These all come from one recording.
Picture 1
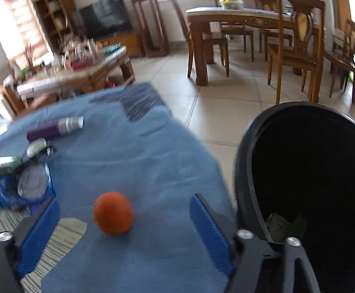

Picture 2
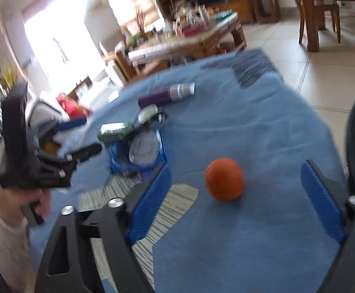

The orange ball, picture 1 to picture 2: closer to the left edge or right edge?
right edge
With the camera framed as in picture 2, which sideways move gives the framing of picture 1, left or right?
right
